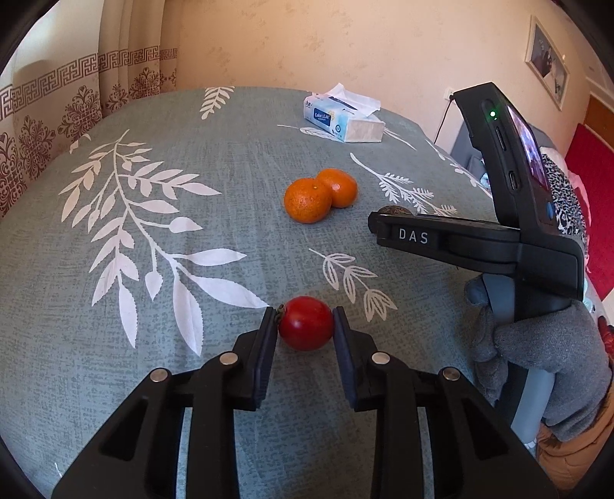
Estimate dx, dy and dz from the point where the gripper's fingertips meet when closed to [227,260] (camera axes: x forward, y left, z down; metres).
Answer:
(0.029, 0.053, -0.030)

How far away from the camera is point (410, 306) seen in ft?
0.528

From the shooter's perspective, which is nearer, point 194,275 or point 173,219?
point 194,275

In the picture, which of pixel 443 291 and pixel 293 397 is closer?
pixel 293 397

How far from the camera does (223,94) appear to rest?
385 millimetres

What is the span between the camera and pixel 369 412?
104mm

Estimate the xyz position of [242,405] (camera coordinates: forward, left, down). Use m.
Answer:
(0.063, 0.020, 0.049)

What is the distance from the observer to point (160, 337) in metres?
0.112

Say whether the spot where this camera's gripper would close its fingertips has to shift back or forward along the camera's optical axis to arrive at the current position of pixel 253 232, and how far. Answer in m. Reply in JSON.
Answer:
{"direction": "forward", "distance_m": 0.050}

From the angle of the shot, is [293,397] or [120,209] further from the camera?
[120,209]

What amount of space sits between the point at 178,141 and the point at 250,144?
0.338ft

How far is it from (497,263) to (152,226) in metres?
0.230

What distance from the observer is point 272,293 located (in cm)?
14.9

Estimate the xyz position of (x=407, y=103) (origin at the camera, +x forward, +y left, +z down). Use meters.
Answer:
(1.044, -0.581, -0.843)

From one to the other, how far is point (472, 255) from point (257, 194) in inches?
7.17

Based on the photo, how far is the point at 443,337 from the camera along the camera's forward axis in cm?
14.3

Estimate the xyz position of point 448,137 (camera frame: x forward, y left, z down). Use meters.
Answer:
(1.226, -0.962, -0.778)

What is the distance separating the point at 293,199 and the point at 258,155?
11.6 centimetres

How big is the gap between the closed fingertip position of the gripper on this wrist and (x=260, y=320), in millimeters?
27

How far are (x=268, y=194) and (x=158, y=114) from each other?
328 millimetres

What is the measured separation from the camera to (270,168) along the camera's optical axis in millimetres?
247

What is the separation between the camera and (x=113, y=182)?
188mm

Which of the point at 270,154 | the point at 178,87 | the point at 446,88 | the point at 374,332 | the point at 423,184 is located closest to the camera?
the point at 374,332

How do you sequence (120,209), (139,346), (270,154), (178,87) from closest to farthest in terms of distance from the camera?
(139,346) → (120,209) → (270,154) → (178,87)

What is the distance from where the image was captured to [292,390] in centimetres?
10.9

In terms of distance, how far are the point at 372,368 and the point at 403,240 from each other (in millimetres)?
82

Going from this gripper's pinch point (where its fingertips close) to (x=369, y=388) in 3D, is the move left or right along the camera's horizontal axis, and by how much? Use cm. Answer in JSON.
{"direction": "right", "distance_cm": 2.1}
